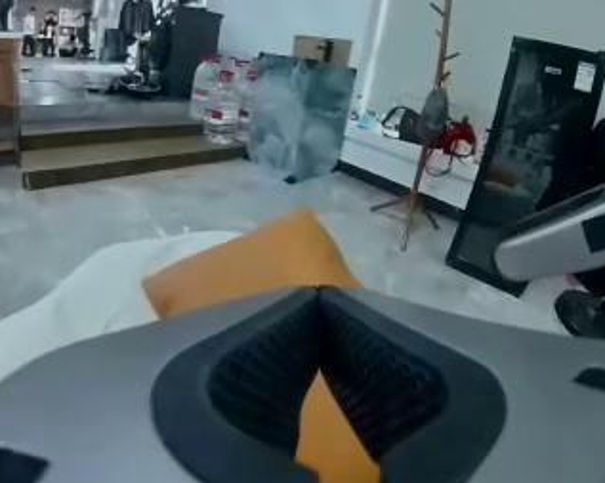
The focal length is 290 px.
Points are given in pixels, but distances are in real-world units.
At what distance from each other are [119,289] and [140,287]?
41 mm

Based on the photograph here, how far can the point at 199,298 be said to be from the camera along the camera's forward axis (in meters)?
0.502

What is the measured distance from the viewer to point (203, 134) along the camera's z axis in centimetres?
208.6

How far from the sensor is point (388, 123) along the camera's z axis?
1.867m

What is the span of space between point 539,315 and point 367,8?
2131mm

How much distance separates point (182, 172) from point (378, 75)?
1.573 m

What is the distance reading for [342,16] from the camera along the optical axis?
1.687 m

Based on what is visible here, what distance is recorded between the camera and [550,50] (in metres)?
0.704

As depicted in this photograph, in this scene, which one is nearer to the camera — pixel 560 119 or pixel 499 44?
pixel 560 119

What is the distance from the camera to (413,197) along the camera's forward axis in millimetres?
1459

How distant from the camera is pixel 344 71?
165.5 centimetres

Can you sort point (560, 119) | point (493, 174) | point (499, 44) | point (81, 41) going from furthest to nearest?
point (81, 41), point (499, 44), point (493, 174), point (560, 119)

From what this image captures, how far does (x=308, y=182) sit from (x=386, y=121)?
2.343 feet

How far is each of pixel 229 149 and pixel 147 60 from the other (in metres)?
1.607

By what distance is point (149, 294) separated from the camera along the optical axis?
0.546 meters

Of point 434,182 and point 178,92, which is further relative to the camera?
point 178,92

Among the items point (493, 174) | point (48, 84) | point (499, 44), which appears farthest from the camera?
point (48, 84)

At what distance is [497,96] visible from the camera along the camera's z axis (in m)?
1.405

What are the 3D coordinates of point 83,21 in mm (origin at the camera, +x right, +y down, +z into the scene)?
(-5698, -4886, 4733)

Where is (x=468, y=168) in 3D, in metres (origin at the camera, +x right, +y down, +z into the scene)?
(1.006, -0.383, 1.554)

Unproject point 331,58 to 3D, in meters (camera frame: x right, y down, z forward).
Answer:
(0.211, -1.338, 1.820)

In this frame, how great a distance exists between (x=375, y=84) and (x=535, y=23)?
3.920ft

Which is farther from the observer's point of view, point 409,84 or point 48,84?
point 48,84
